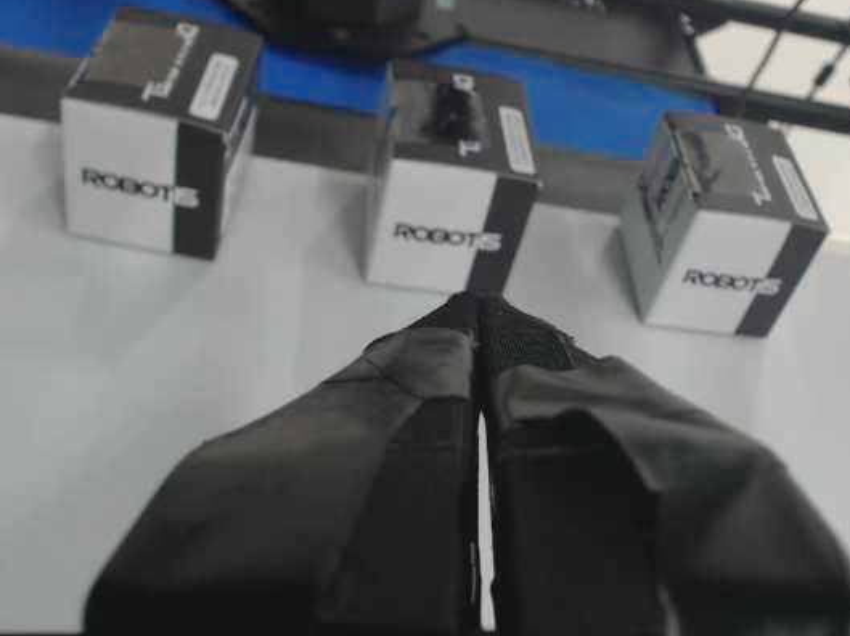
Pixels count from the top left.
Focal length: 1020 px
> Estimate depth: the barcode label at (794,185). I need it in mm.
I'd estimate 354 mm.
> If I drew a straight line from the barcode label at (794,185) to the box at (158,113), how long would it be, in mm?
roughly 210 mm
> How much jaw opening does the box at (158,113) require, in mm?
Best guess: 61 mm.
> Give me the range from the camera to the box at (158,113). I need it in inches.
11.8 in, roughly.
